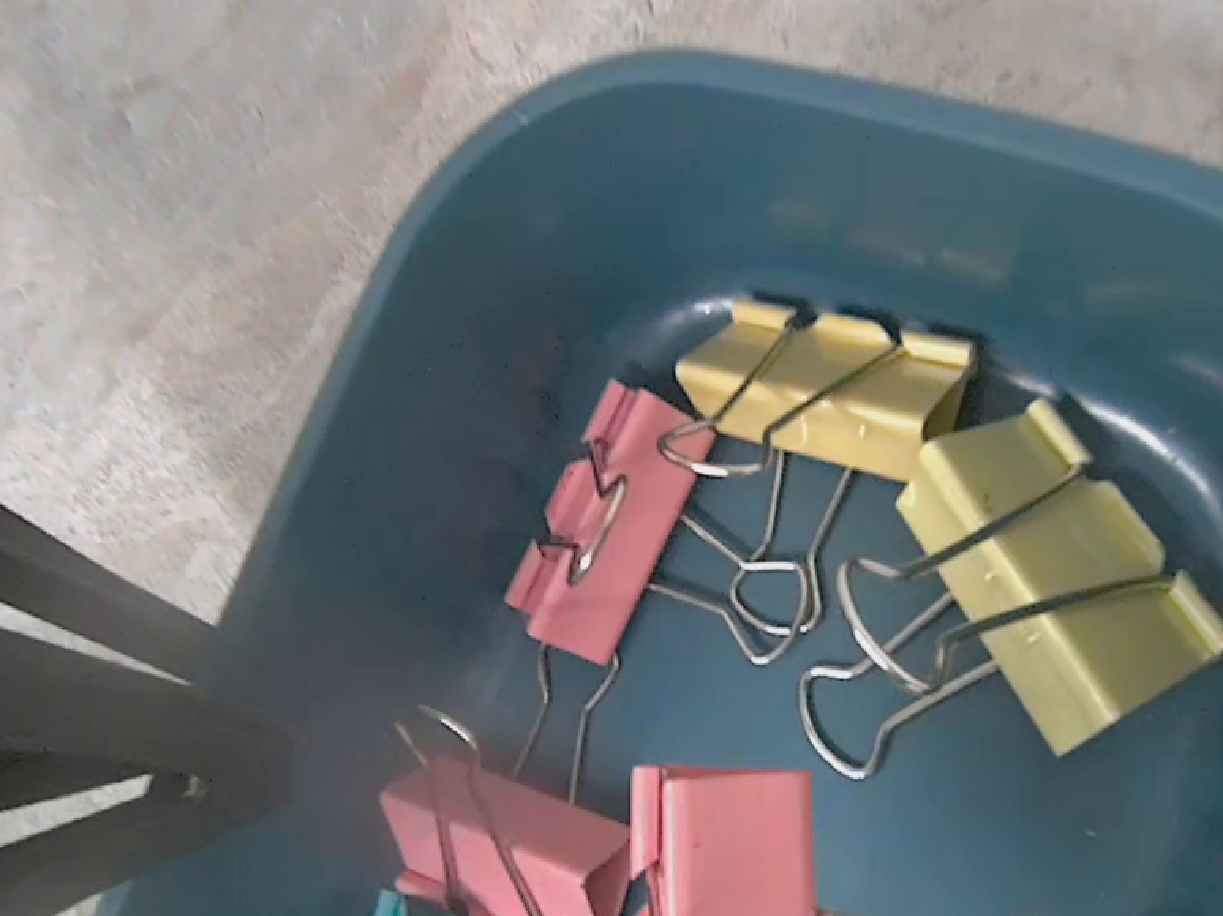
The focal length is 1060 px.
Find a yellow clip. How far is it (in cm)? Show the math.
Pixel: (827, 387)
Opposite edges: (683, 357), (957, 415)
Span in pixels = √((957 - 683)² + (415 - 357)²) = 280 px
Actual span ≈ 5.3 cm
Depth = focal length · actual span / span in pixels = 1060 · 5.3 / 280 = 20.1 cm
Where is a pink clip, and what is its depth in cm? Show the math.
Pixel: (615, 506)
Opposite edges: (550, 644), (665, 400)
Span in pixels = √((665 - 550)² + (644 - 400)²) = 270 px
Actual span ≈ 5.0 cm
Depth = focal length · actual span / span in pixels = 1060 · 5.0 / 270 = 19.6 cm
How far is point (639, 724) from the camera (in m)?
0.214
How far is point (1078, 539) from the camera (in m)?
0.172
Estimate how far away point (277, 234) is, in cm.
29.0
